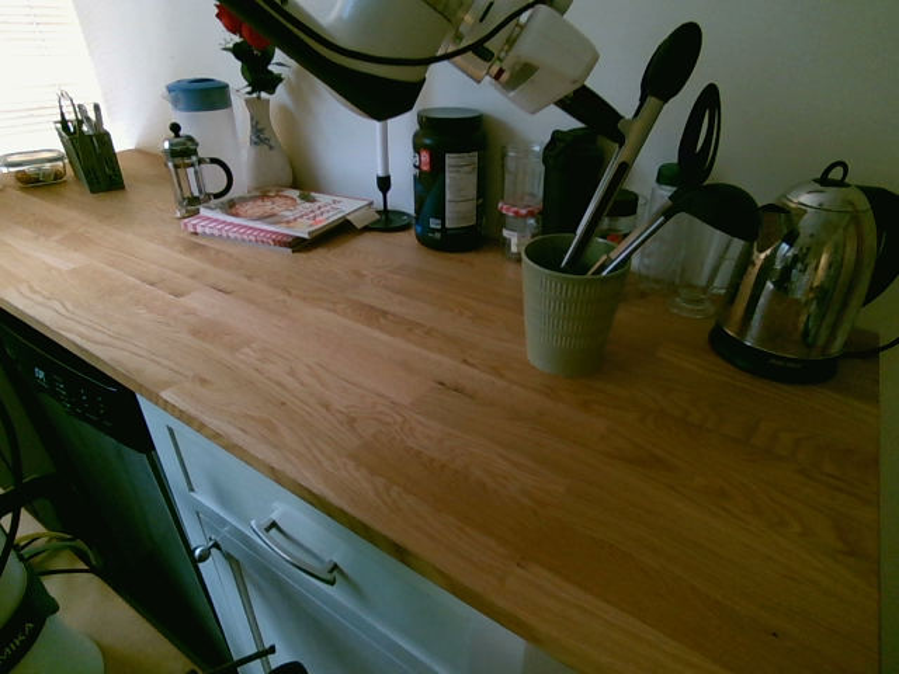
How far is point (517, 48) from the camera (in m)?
0.500
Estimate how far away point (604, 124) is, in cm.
59.7
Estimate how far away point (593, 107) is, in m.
0.588
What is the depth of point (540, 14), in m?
0.493
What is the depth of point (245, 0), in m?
0.395
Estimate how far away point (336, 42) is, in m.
0.455
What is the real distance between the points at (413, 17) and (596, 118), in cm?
23.2
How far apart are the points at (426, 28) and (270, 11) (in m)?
0.130
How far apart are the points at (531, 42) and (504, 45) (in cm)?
2.5
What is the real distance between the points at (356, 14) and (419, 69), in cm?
6.7
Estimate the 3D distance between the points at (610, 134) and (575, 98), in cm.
6.0
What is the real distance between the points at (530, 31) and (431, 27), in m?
0.092
